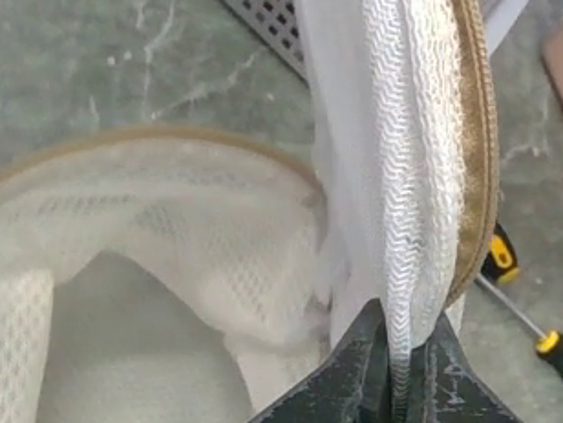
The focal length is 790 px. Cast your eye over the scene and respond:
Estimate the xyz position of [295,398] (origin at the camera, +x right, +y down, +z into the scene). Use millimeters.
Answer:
(2, 23, 97)

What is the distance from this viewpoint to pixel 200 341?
38.0 centimetres

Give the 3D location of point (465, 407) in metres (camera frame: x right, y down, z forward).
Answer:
(0.021, 0.023, 0.090)

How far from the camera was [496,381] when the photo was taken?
466 mm

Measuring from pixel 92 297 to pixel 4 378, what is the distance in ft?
0.32

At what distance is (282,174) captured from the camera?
285mm

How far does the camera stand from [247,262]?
0.31 metres

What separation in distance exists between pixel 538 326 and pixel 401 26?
1.465 feet

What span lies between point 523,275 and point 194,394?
26.2 centimetres

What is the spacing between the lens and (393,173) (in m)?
0.11

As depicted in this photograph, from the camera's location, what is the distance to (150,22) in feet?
1.50

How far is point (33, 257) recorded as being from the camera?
285 millimetres

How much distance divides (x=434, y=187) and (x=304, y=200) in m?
0.18

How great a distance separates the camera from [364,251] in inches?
4.91

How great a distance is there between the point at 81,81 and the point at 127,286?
10.9 cm

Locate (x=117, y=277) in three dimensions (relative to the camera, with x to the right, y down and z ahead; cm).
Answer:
(-7.1, 3.0, 37.5)

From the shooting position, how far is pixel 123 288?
1.226ft
